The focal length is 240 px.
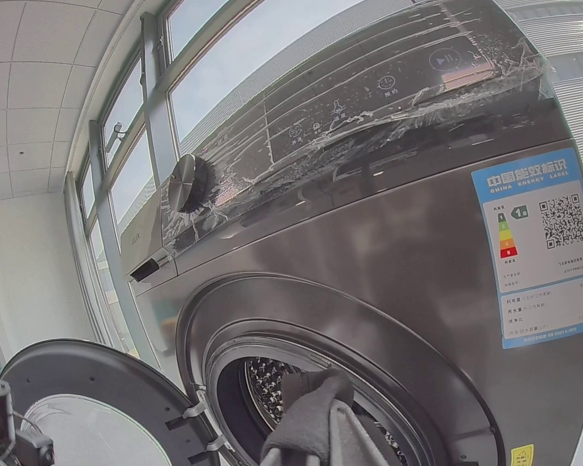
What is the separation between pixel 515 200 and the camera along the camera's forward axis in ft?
0.325

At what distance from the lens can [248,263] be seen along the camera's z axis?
211 millimetres

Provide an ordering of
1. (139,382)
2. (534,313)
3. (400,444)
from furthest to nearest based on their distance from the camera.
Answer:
(139,382) → (400,444) → (534,313)

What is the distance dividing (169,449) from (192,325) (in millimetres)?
235

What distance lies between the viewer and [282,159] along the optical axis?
172 mm

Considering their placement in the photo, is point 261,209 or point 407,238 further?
point 261,209

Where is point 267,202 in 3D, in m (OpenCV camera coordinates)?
(-0.019, -0.023, 0.187)

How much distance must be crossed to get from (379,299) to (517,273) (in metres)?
0.088

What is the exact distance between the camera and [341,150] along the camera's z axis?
148 mm

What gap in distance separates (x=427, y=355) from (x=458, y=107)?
0.157 m

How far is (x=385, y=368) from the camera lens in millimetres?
156

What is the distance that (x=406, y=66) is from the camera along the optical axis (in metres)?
0.123

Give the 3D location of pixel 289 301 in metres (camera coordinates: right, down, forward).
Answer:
(-0.002, 0.058, 0.199)

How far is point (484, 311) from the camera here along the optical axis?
11.1 centimetres

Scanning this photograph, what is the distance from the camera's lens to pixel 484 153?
0.106 metres

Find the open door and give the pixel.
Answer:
(104, 428)

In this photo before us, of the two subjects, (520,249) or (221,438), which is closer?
(520,249)

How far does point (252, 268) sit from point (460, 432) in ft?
0.743
